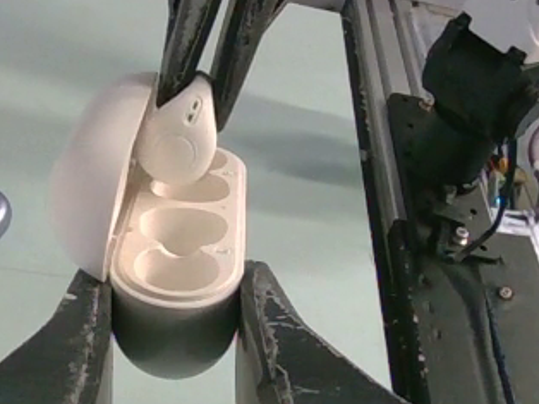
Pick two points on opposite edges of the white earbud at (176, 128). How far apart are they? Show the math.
True size ≈ 1.8 cm
Edge pixels: (176, 97), (176, 184)
Apparent size = 184 − 97 = 87 px
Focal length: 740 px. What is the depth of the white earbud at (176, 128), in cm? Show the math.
Distance = focal length × true size ÷ apparent size = 740 × 1.8 ÷ 87 = 15.3 cm
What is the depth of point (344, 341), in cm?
50.5
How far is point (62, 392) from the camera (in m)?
0.08
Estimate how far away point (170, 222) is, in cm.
13.9
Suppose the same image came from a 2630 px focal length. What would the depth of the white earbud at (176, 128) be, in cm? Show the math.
Distance = focal length × true size ÷ apparent size = 2630 × 1.8 ÷ 87 = 54.4 cm
